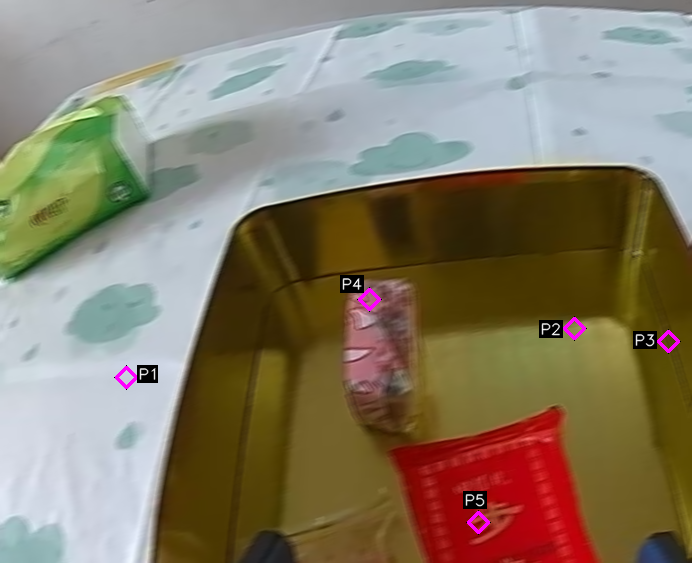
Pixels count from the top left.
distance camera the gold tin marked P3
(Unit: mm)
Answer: 191 mm.
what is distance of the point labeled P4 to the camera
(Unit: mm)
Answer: 207 mm.
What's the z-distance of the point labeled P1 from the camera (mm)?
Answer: 266 mm.
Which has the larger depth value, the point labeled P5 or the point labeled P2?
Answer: The point labeled P2.
